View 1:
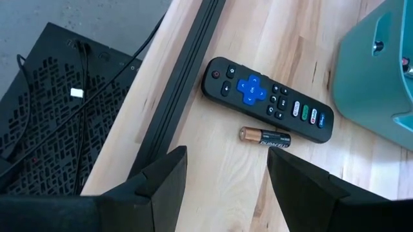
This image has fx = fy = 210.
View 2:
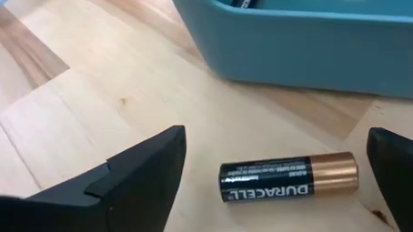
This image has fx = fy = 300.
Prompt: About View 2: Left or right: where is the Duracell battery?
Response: Right

